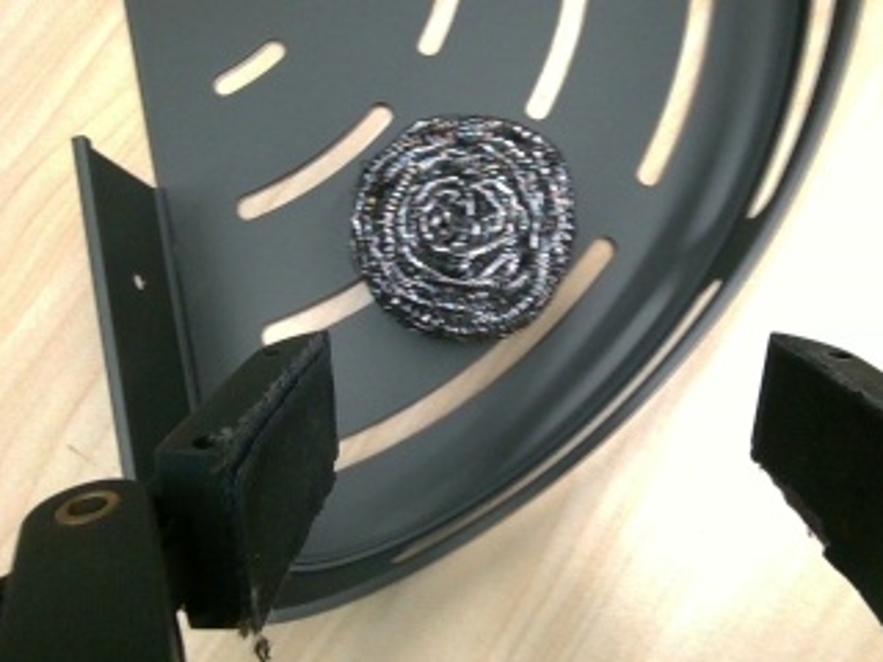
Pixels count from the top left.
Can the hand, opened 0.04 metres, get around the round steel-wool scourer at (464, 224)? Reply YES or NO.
NO.

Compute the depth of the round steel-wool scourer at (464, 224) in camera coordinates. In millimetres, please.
142

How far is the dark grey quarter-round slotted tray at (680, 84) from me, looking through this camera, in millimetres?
191

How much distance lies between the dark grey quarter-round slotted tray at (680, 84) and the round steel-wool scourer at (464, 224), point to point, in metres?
0.098

